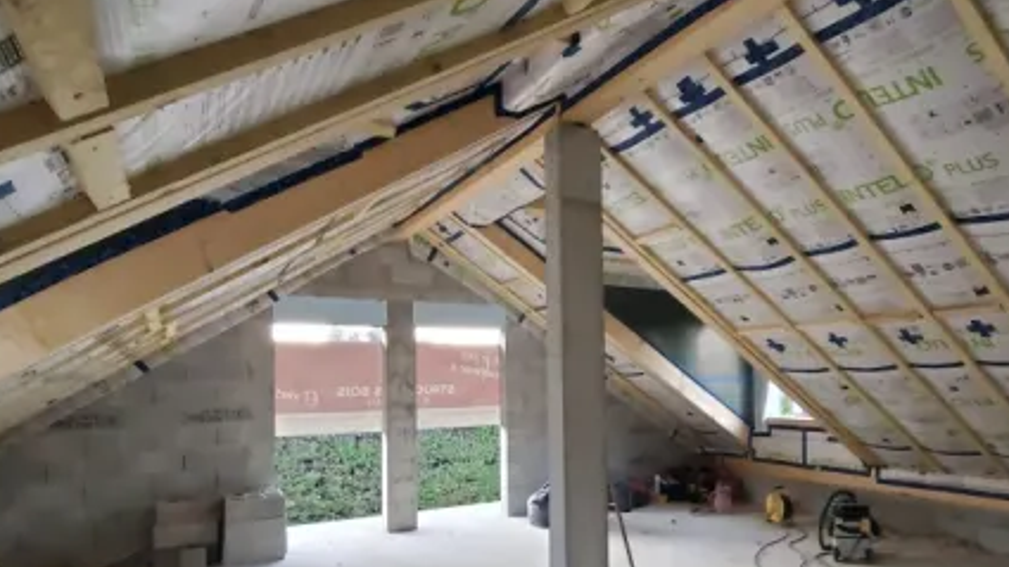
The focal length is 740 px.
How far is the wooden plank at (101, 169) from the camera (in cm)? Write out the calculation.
Edges: (88, 136), (111, 206)
Actual span ≈ 12.9 cm
Apparent span = √((111 - 88)² + (206 - 136)²) = 74 px
Distance = focal length × actual span / apparent span = 740 × 12.9 / 74 = 129.0 cm
